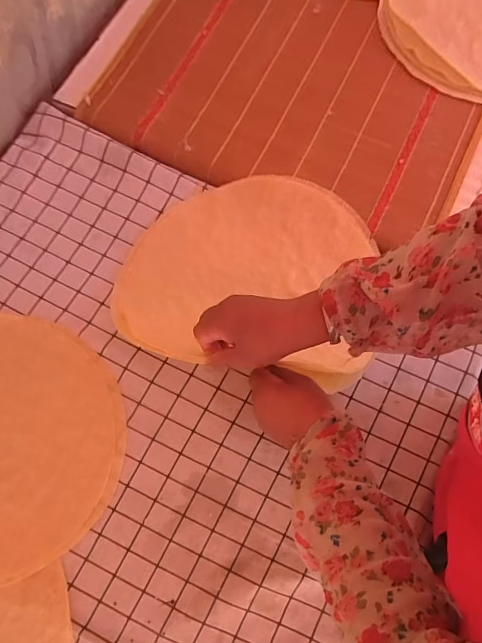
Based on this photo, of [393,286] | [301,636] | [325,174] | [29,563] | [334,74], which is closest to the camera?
[393,286]

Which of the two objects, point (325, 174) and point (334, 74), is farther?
point (334, 74)

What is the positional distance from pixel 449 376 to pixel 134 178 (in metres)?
0.561

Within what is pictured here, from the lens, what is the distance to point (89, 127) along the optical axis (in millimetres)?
744

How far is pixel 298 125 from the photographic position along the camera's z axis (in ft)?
2.338

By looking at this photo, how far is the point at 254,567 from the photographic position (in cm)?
41.5

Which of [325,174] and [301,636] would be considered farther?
[325,174]

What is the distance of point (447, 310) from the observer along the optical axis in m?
0.336

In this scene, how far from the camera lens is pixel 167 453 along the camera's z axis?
48.9cm

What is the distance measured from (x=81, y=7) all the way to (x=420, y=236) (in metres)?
0.790

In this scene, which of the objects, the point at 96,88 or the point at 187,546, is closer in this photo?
the point at 187,546

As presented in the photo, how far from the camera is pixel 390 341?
373 millimetres

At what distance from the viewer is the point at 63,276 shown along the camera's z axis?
632mm

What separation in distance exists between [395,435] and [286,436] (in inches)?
7.99

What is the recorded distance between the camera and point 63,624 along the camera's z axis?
0.392 m

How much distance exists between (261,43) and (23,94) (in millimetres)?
403

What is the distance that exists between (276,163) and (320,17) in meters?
0.320

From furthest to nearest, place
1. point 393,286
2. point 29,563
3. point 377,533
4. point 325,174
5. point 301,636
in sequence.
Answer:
point 325,174
point 29,563
point 301,636
point 393,286
point 377,533

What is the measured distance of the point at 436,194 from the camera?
64.6 cm

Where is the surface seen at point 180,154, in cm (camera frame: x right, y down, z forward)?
(-8.9, -23.0, 70.6)

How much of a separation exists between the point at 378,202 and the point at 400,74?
25.0 cm

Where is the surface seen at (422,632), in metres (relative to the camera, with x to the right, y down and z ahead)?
(0.120, 0.206, 0.206)

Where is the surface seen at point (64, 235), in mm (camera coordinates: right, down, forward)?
(-267, -107, 671)
